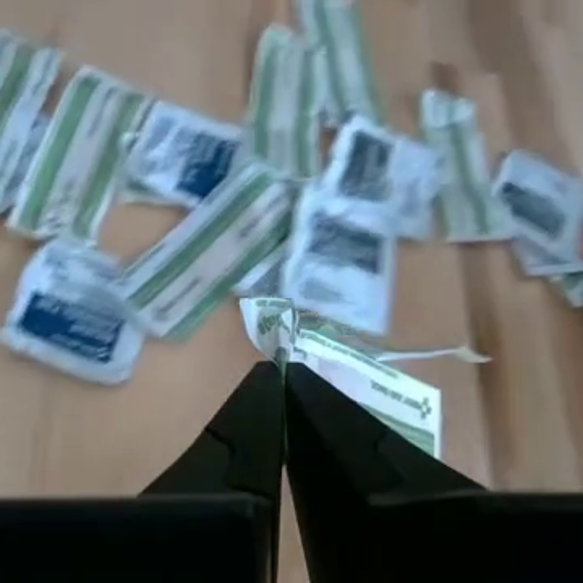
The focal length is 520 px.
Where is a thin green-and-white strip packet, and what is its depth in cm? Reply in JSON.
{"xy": [285, 99], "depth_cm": 25.7}
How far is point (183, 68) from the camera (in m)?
0.25
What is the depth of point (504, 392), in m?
0.23
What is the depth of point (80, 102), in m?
0.23
